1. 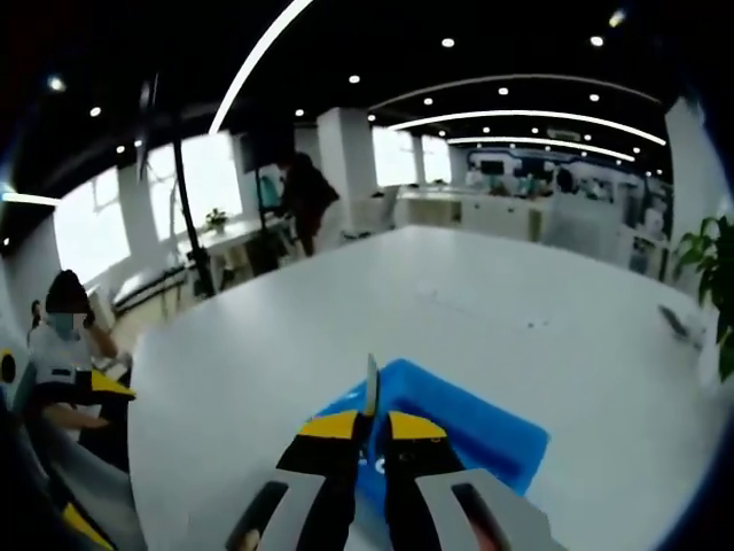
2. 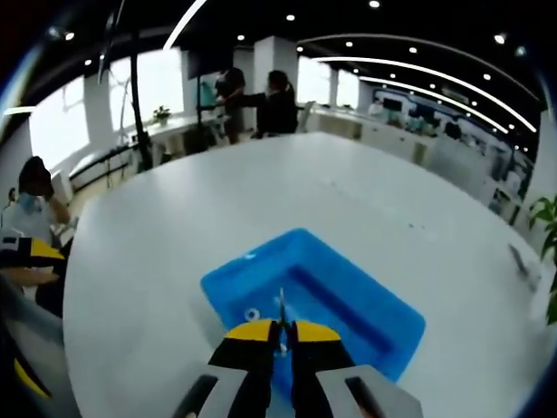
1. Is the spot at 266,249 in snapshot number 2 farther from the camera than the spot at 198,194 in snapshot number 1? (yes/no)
No.
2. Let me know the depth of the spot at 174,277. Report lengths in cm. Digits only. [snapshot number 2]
20.8
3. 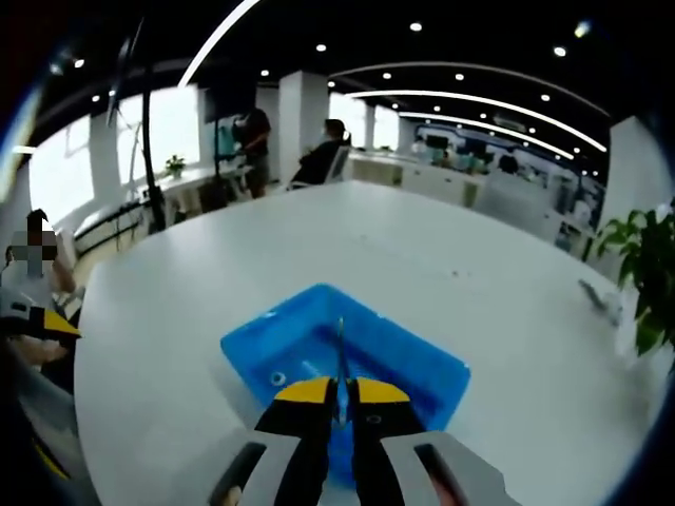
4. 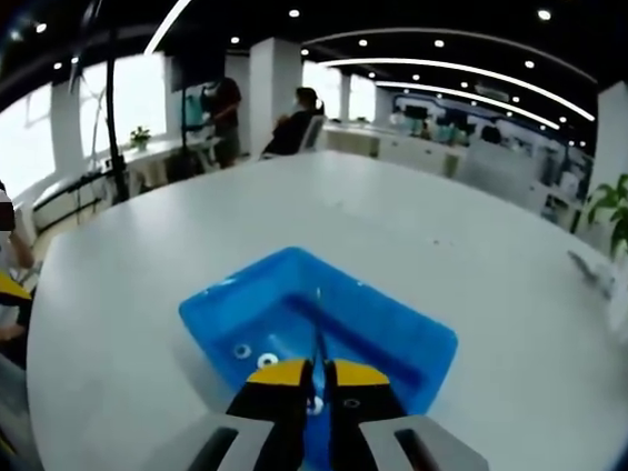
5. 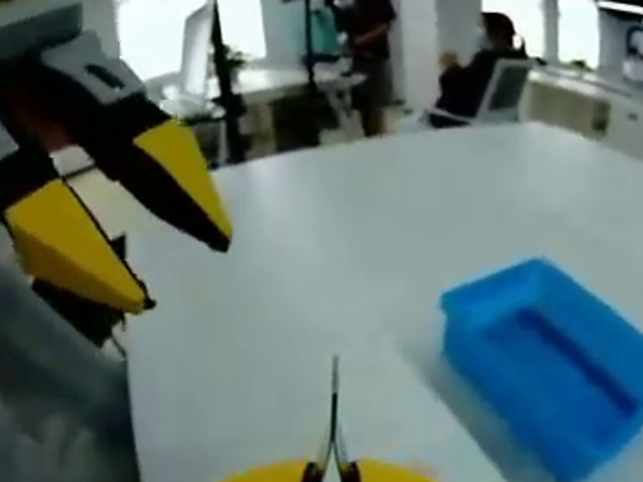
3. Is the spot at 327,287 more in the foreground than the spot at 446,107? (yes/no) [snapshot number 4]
Yes.
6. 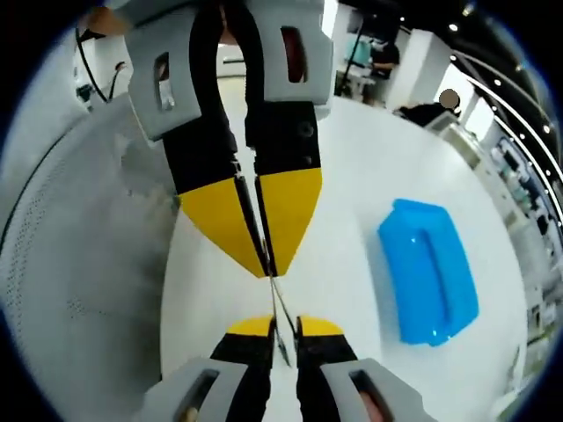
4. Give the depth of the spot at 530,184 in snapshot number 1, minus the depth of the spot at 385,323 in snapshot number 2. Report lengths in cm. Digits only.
364.0
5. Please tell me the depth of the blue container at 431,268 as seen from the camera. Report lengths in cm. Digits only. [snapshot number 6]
20.2
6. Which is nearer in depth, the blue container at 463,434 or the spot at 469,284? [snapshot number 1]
blue container at 463,434
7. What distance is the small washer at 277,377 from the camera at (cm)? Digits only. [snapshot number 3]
18.8
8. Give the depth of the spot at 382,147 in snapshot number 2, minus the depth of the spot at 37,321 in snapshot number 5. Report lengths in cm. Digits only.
192.0
